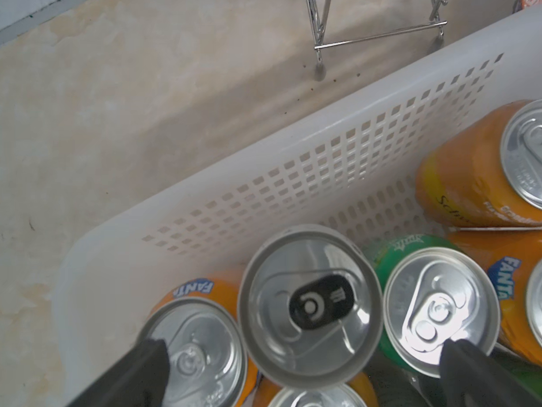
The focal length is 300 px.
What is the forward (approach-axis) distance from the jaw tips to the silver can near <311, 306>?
15 mm
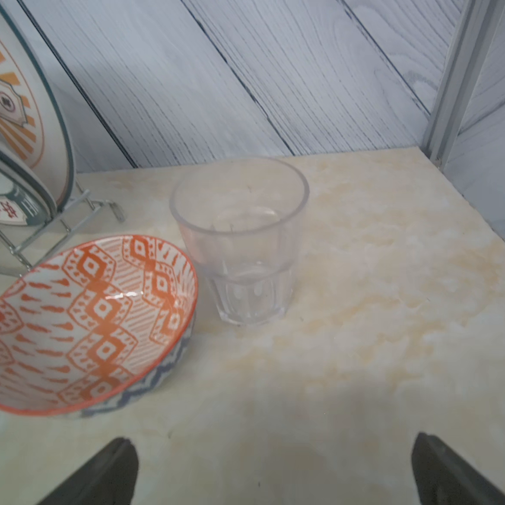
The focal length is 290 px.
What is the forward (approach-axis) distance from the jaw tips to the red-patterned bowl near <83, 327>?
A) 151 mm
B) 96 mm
B
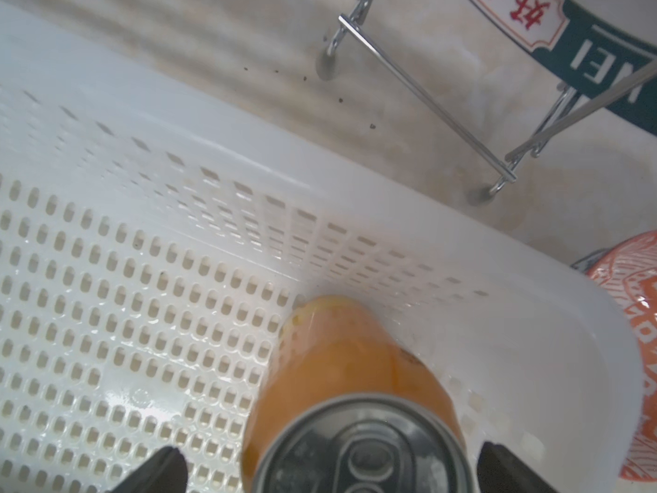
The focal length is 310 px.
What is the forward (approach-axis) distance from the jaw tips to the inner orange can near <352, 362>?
7 mm
